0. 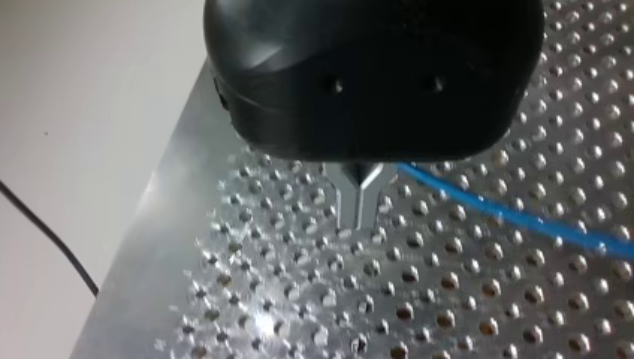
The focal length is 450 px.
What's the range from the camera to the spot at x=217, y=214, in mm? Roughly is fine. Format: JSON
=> {"result_mm": 276}
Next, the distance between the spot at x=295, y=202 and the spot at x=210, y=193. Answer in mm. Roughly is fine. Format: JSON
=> {"result_mm": 56}
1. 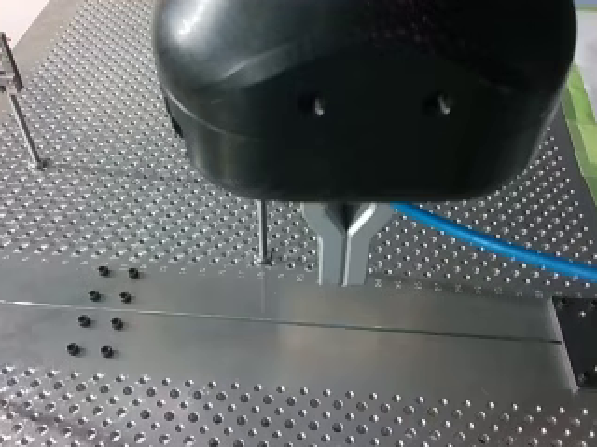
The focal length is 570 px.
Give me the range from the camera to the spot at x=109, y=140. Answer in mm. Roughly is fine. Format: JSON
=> {"result_mm": 712}
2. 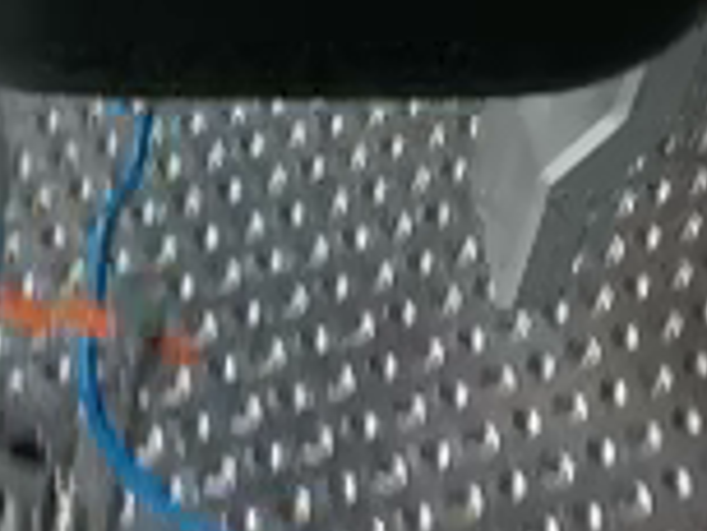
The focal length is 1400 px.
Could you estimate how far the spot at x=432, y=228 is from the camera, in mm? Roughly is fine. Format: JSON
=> {"result_mm": 425}
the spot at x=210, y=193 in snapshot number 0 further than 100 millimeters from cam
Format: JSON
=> {"result": true}
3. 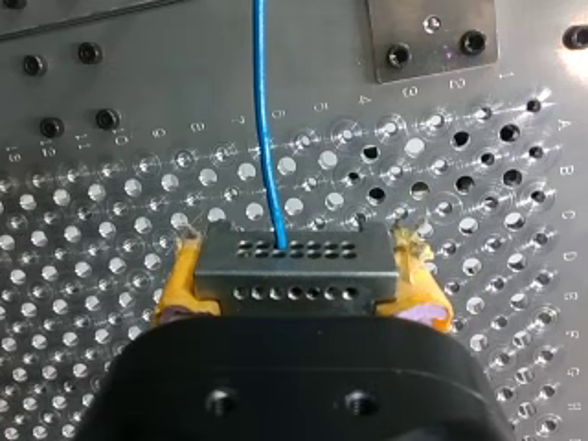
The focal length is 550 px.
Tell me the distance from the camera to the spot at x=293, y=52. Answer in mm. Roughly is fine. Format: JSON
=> {"result_mm": 248}
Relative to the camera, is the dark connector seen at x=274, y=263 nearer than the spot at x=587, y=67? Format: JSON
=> {"result": true}
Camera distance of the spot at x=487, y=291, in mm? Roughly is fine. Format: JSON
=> {"result_mm": 265}
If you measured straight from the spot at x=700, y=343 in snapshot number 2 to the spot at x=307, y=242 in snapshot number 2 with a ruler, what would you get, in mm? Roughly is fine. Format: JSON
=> {"result_mm": 113}
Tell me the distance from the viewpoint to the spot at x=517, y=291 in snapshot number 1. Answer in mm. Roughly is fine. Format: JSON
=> {"result_mm": 573}
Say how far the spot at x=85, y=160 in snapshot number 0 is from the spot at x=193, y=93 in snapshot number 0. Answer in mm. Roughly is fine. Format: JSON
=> {"result_mm": 88}
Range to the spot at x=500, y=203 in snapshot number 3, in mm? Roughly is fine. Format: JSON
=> {"result_mm": 252}
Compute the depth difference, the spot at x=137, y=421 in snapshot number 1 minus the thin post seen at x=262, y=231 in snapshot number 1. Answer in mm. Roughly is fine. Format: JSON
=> {"result_mm": -95}
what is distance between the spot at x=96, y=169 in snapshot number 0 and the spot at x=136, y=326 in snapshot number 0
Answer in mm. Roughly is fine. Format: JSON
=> {"result_mm": 123}
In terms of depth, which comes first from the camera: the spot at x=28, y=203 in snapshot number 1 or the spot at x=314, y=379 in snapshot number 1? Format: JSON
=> {"result": "spot at x=314, y=379 in snapshot number 1"}
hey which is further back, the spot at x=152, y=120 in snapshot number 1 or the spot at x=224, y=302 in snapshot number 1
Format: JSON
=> {"result": "spot at x=152, y=120 in snapshot number 1"}
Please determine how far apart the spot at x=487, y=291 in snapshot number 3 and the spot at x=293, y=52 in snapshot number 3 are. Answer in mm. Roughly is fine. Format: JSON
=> {"result_mm": 145}
